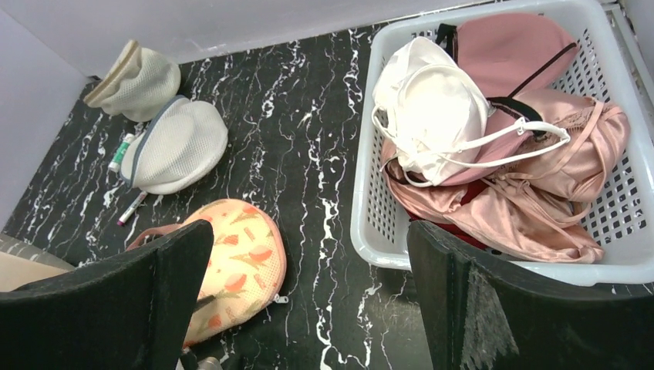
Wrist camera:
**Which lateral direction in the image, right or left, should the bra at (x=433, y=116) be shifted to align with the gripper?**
left

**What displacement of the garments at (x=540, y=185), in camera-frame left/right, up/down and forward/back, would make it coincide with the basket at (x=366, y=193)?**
left: 18.3 cm, down: 0.8 cm, forward: 0.6 cm

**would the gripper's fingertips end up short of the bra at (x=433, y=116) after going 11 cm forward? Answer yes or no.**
yes

